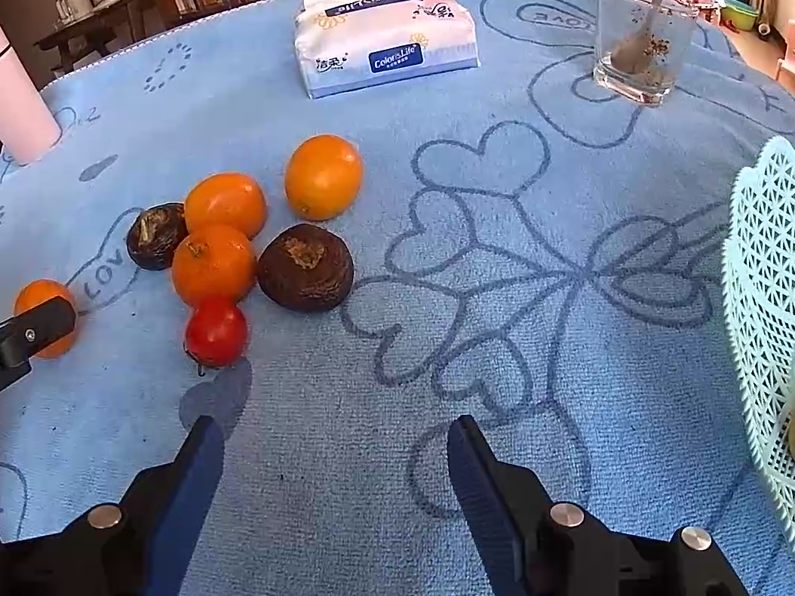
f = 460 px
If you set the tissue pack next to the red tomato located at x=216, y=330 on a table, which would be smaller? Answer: the red tomato
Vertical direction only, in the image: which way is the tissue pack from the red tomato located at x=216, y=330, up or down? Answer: up
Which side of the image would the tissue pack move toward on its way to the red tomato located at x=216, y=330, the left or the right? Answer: left
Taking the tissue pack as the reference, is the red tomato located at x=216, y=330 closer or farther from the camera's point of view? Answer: closer
